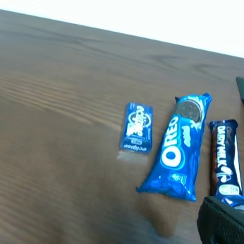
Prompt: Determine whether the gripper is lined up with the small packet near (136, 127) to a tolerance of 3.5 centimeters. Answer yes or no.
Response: no

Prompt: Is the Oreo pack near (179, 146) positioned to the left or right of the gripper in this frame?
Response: right

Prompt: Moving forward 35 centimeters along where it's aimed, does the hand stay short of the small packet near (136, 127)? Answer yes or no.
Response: no

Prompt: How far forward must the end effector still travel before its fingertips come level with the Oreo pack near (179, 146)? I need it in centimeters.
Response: 15.2 centimeters

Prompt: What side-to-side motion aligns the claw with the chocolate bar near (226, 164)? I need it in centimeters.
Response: 15.7 centimeters right

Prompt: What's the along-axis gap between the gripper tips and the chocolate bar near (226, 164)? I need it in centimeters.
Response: 14.9 centimeters

